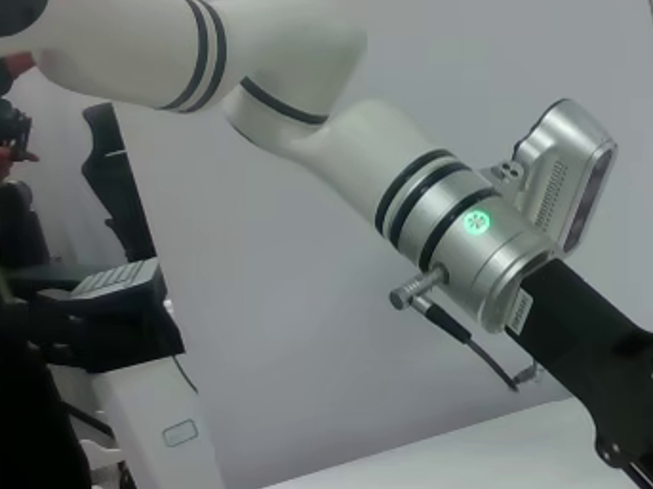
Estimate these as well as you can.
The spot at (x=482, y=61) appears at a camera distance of 835 millimetres.
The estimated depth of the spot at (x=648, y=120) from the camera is 847 millimetres.
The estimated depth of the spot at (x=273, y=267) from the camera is 853 millimetres.
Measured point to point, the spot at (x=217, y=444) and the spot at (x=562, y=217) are 366 millimetres apart.
